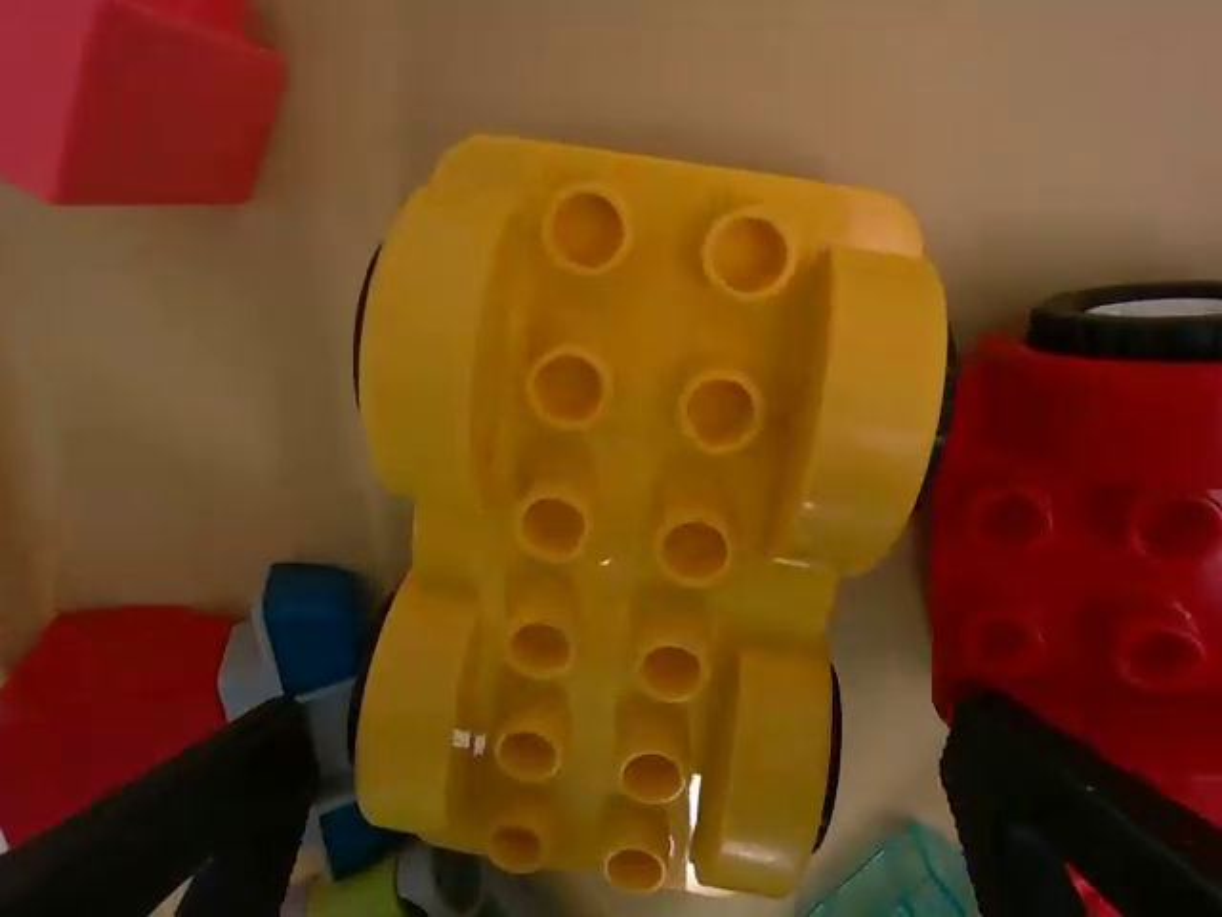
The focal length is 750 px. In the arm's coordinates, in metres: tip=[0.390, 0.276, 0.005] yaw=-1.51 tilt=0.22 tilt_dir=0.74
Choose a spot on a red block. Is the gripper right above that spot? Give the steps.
Red block: pixel (134, 100)
Where the gripper would land: (631, 736)
Offset right in the image: about -0.048 m
Offset up in the image: about 0.074 m
Image right, in the arm's axes = (cos(yaw), sin(yaw)) = (cos(-1.51), sin(-1.51)) = (0.061, -0.998)
Image up, in the arm's axes = (-sin(yaw), cos(yaw)) = (0.998, 0.061)
Move = offset right * image right + offset up * image up = -0.048 * (0.061, -0.998) + 0.074 * (0.998, 0.061) = (0.071, 0.052) m
Target = tip + move = (0.390, 0.276) + (0.071, 0.052) = (0.461, 0.328) m
Length of the move = sqrt(0.071^2 + 0.052^2) = 0.088 m
Lined up (within 0.02 m)? 0.088 >= 0.02, so no
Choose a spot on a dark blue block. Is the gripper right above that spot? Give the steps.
Dark blue block: pixel (312, 600)
Where the gripper would land: (631, 736)
Offset right in the image: about -0.047 m
Offset up in the image: about 0.011 m
Image right, in the arm's axes = (cos(yaw), sin(yaw)) = (cos(-1.51), sin(-1.51)) = (0.061, -0.998)
Image up, in the arm's axes = (-sin(yaw), cos(yaw)) = (0.998, 0.061)
Move = offset right * image right + offset up * image up = -0.047 * (0.061, -0.998) + 0.011 * (0.998, 0.061) = (0.008, 0.048) m
Target = tip + move = (0.390, 0.276) + (0.008, 0.048) = (0.398, 0.324) m
Length of the move = sqrt(0.008^2 + 0.048^2) = 0.049 m
Lined up (within 0.02 m)? 0.049 >= 0.02, so no
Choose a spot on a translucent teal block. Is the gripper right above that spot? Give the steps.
Translucent teal block: pixel (913, 877)
Where the gripper would land: (631, 736)
Offset right in the image: about 0.044 m
Offset up in the image: about -0.039 m
Image right, in the arm's axes = (cos(yaw), sin(yaw)) = (cos(-1.51), sin(-1.51)) = (0.061, -0.998)
Image up, in the arm's axes = (-sin(yaw), cos(yaw)) = (0.998, 0.061)
Move = offset right * image right + offset up * image up = 0.044 * (0.061, -0.998) + (-0.039) * (0.998, 0.061) = (-0.036, -0.046) m
Target = tip + move = (0.390, 0.276) + (-0.036, -0.046) = (0.354, 0.230) m
Length of the move = sqrt((-0.036)^2 + (-0.046)^2) = 0.058 m
Lined up (within 0.02 m)? 0.058 >= 0.02, so no
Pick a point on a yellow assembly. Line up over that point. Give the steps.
Yellow assembly: pixel (652, 377)
Where the gripper would land: (631, 736)
Offset right in the image: about 0.003 m
Offset up in the image: about 0.046 m
Image right, in the arm's axes = (cos(yaw), sin(yaw)) = (cos(-1.51), sin(-1.51)) = (0.061, -0.998)
Image up, in the arm's axes = (-sin(yaw), cos(yaw)) = (0.998, 0.061)
Move = offset right * image right + offset up * image up = 0.003 * (0.061, -0.998) + 0.046 * (0.998, 0.061) = (0.046, 0.000) m
Target = tip + move = (0.390, 0.276) + (0.046, 0.000) = (0.436, 0.276) m
Length of the move = sqrt(0.046^2 + 0.000^2) = 0.046 m
Lined up already (within 0.02 m)? 0.046 >= 0.02, so no
